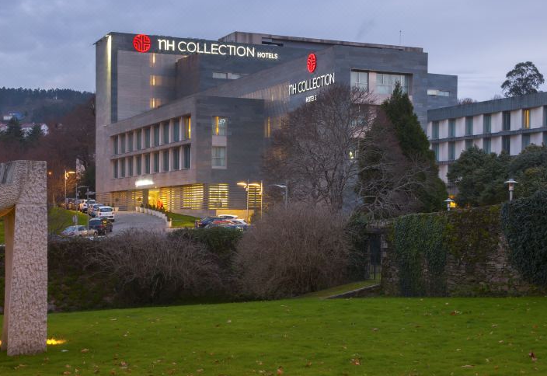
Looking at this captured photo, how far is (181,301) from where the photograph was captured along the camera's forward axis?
1605 inches

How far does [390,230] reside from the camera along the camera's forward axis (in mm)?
32874

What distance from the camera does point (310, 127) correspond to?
5111 centimetres

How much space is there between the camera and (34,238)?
15674mm

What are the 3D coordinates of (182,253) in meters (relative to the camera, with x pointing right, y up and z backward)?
(-4.59, -3.30, -40.54)

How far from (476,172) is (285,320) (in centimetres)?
5308

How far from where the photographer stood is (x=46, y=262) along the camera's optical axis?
15.6 m

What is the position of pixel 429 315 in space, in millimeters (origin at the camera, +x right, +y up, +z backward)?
(3985, -3266, -20466)

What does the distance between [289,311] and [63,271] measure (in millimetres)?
21862

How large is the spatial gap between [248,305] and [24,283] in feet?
37.6

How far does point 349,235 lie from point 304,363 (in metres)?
23.9

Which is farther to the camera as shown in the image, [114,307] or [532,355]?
[114,307]

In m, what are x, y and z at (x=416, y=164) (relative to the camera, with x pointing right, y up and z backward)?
(9.24, 1.53, -51.27)

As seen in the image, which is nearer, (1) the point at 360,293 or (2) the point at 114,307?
(1) the point at 360,293

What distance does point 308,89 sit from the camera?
7679cm

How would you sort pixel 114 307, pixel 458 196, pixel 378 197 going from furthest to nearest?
pixel 458 196, pixel 378 197, pixel 114 307

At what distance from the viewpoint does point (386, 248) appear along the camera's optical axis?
109 feet

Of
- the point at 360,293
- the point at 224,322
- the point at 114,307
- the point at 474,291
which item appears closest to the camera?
the point at 224,322

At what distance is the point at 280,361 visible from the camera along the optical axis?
46.3 feet

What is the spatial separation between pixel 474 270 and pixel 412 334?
10609 mm

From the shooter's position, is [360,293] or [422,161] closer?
[360,293]

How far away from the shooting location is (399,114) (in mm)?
53922

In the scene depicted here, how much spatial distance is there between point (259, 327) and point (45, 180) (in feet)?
20.5
